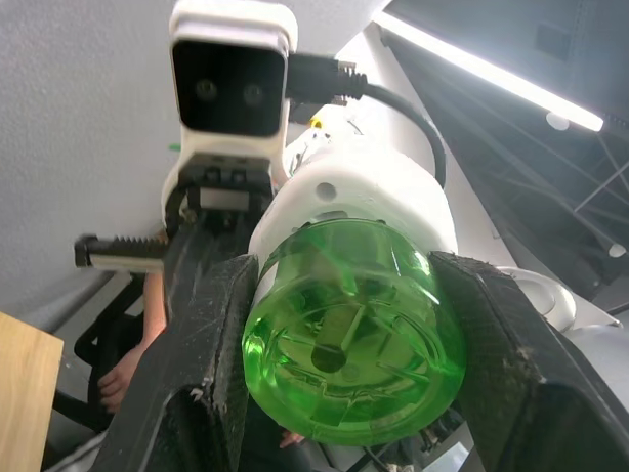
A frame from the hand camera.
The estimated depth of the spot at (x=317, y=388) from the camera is 8.6 cm.
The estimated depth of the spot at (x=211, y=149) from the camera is 16.6 cm.
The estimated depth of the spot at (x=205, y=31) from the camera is 13.2 cm.
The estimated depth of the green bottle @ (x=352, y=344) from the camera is 8.0 cm.
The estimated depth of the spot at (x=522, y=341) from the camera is 6.3 cm.
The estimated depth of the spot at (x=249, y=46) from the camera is 13.6 cm.
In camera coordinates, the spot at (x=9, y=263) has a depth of 68.6 cm.
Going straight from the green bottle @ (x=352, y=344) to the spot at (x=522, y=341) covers 3.1 cm.
